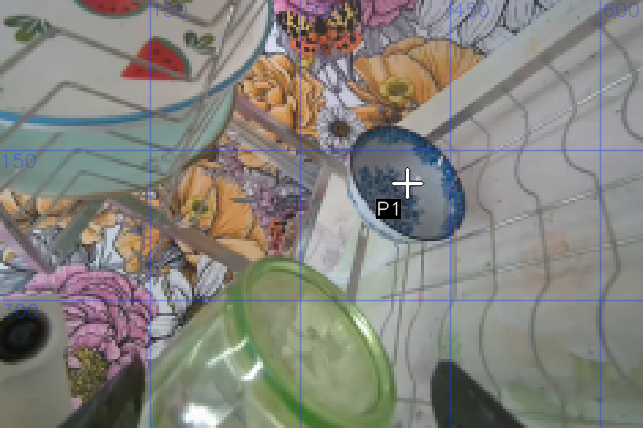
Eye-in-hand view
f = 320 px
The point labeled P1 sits 28.9 centimeters from the gripper's fingertips.
